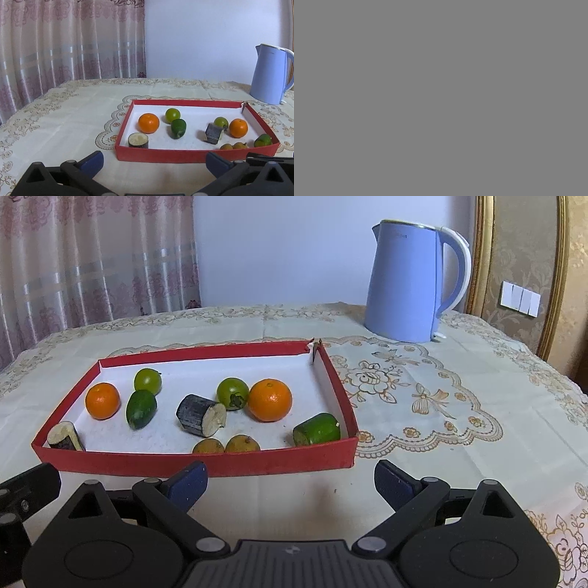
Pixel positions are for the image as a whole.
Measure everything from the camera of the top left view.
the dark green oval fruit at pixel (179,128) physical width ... 1.2 inches
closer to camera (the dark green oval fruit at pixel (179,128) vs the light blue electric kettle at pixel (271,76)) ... the dark green oval fruit
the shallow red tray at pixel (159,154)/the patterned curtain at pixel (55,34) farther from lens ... the patterned curtain
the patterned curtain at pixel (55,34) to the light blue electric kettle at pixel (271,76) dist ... 42.2 inches
